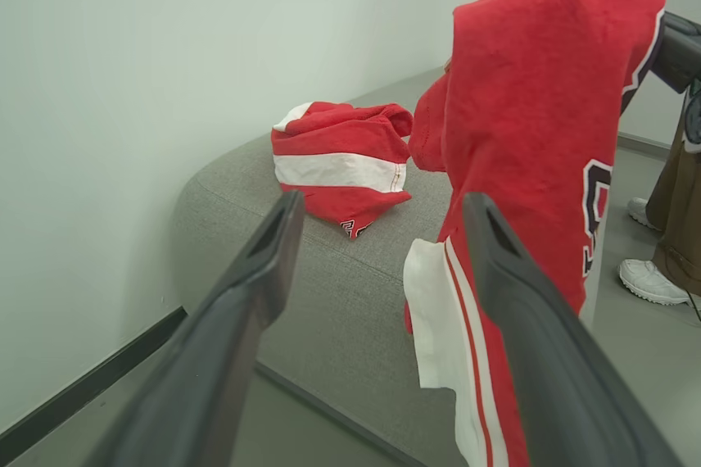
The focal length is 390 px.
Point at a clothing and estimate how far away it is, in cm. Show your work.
Pixel: (339, 148)
Edges: (275, 169), (405, 171)
Span in the image = sqrt((405 - 275)^2 + (171 - 169)^2) = 130 px
True span: about 16.1 cm
Distance from the camera = focal length * true span / span in the image = 390 * 16.1 / 130 = 48.3 cm
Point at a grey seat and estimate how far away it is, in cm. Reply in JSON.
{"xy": [336, 353], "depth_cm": 46.0}
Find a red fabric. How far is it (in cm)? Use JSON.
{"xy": [517, 111], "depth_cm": 20.3}
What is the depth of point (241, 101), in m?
0.657
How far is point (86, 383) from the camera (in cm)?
55.7
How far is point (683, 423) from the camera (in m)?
0.653
